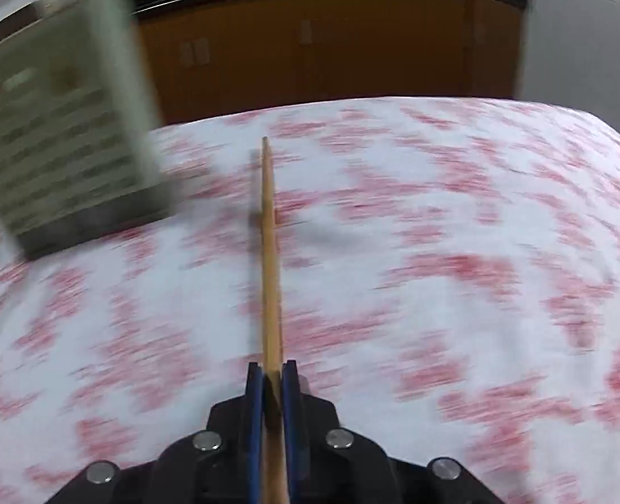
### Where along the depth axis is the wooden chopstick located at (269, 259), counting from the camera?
17.0 centimetres

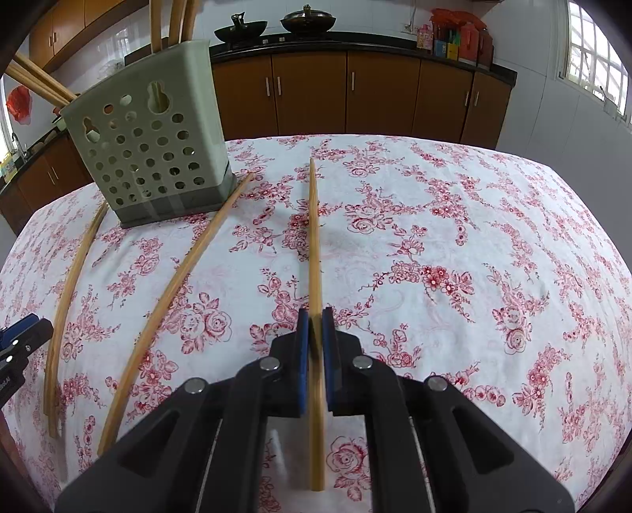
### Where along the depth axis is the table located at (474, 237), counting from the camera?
17.5 centimetres

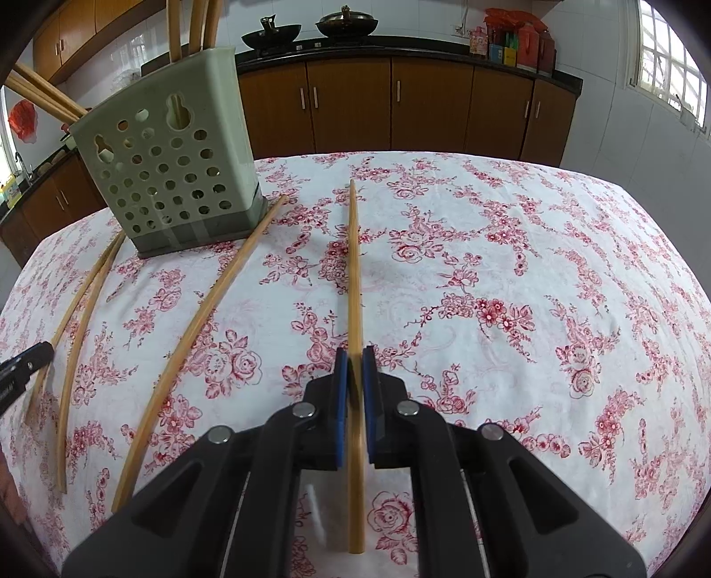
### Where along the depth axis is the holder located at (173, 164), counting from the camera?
14.2 centimetres

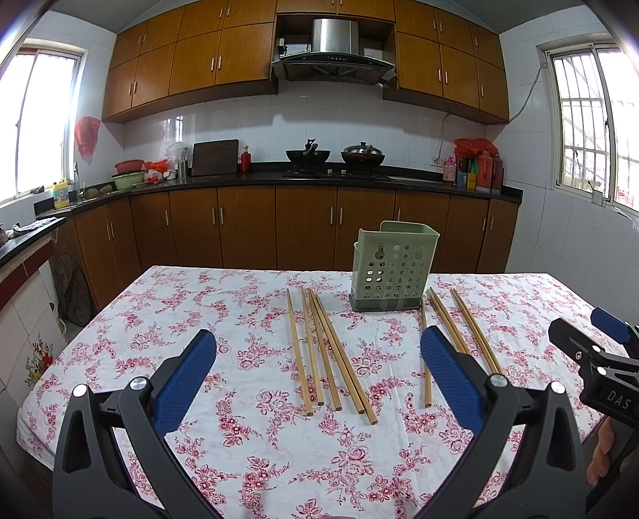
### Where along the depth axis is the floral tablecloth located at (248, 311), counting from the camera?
40.2 centimetres

